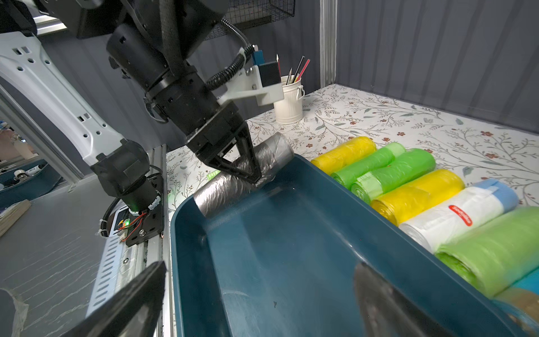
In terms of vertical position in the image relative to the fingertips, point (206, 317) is further down.
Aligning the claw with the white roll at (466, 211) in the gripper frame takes 0.263 metres right and 0.070 metres down.
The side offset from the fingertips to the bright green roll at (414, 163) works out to 0.260 metres right.
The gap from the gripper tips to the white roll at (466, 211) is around 0.302 metres.
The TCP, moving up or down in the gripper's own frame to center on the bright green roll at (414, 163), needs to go 0.053 metres down.
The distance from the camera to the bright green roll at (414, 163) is 0.323 metres.
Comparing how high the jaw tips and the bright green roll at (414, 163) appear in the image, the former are lower.
